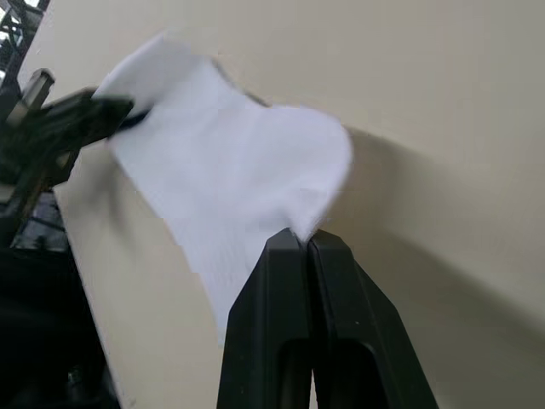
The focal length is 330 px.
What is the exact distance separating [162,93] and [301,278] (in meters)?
0.18

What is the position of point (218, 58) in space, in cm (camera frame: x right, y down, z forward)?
(-3.4, -9.2, 21.1)

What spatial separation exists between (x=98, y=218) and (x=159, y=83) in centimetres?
12.3

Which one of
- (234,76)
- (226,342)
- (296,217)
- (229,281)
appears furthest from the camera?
(234,76)

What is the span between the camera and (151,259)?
0.671 ft

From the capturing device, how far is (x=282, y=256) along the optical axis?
7.4cm

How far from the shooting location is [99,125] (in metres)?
0.21

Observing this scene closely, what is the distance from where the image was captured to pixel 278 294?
64mm

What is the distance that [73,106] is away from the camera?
200 mm

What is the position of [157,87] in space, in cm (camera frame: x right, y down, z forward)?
(-7.0, -7.2, 20.5)

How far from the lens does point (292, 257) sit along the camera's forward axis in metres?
0.07

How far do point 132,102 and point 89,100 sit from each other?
25 millimetres

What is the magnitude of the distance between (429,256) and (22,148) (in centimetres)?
23.0

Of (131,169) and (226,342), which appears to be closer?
(226,342)

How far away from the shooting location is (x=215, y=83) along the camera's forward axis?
18.7 centimetres

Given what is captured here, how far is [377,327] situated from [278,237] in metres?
0.03

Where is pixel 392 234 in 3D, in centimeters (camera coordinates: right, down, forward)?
(4.0, 1.0, 11.0)

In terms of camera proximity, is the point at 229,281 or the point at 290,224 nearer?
the point at 290,224

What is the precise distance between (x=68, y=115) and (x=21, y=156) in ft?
0.12

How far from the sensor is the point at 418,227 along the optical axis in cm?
10.7

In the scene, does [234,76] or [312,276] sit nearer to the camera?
[312,276]

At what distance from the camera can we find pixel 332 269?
0.07 metres

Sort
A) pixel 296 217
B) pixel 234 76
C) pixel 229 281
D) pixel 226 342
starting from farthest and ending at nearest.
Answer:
1. pixel 234 76
2. pixel 229 281
3. pixel 296 217
4. pixel 226 342
